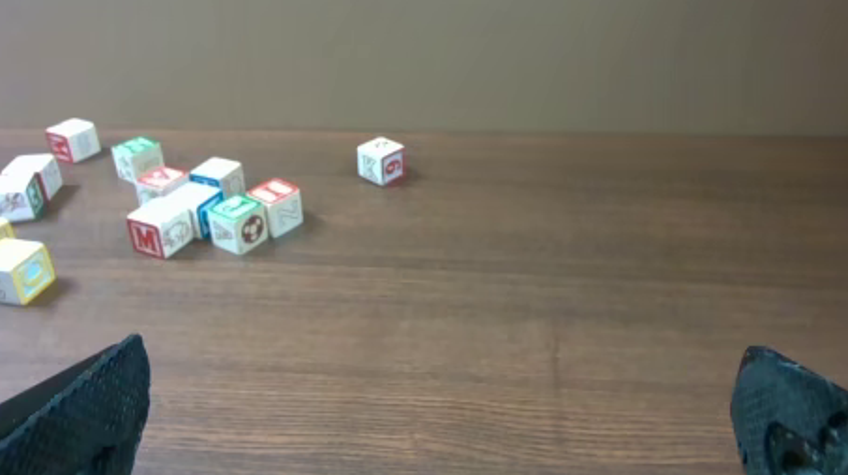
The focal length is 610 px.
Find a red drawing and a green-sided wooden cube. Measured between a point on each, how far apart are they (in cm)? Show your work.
Red drawing: at (145, 236), depth: about 42.8 cm
Green-sided wooden cube: at (236, 214), depth: about 42.9 cm
Gap in the image plane: about 6.7 cm
Depth gap = 42.9 - 42.8 = 0.1 cm
Straight-line distance = sqrt(gap in the image plane^2 + depth gap^2) = sqrt(6.7^2 + 0.1^2) = 6.7 cm
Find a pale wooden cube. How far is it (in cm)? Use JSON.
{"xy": [12, 270], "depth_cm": 37.4}
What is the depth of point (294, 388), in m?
0.33
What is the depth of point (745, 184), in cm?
53.6
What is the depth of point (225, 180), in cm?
48.4
